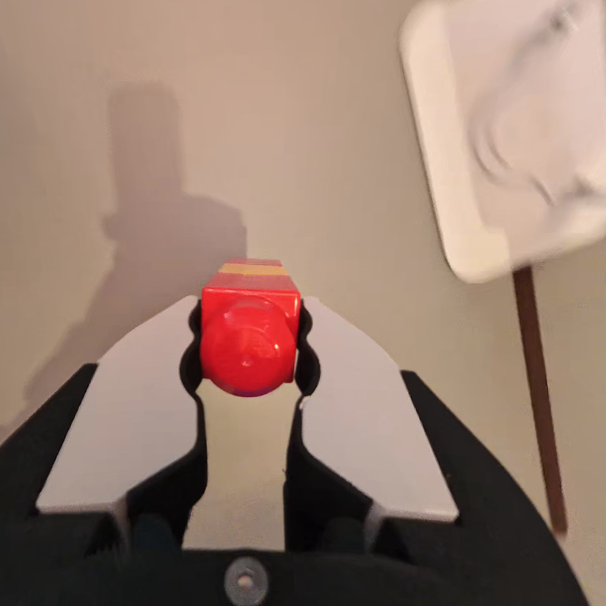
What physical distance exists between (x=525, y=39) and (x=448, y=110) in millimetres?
80

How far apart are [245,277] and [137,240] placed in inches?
7.77

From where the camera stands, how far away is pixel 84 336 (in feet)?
0.949

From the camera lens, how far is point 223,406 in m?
0.331

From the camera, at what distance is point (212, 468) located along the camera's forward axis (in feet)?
1.108

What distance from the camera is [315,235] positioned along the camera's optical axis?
0.329m

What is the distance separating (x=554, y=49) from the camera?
34.9 cm

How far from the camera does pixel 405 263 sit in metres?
0.355

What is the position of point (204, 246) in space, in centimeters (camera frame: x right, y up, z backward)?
(-8.7, 4.7, -30.5)

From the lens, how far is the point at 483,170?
1.166 ft

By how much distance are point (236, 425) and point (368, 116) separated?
0.964 feet

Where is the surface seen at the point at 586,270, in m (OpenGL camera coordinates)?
(0.265, 0.028, -0.404)

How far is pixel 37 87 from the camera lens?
0.256 metres

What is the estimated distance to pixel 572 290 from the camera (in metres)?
0.404

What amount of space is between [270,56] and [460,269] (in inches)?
9.55

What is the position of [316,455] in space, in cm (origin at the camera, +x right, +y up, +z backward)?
(0.2, -3.0, -7.0)

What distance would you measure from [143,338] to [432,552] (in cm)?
8.0
